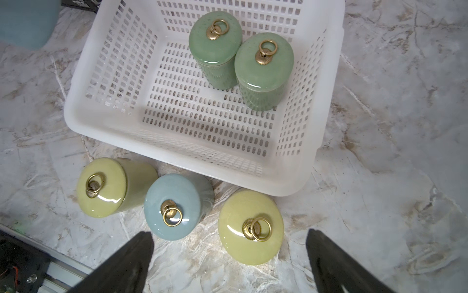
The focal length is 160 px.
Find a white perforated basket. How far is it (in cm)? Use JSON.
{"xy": [75, 107], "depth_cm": 23.6}
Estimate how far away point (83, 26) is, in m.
0.395
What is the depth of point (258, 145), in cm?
29.1
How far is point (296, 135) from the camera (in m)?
0.219
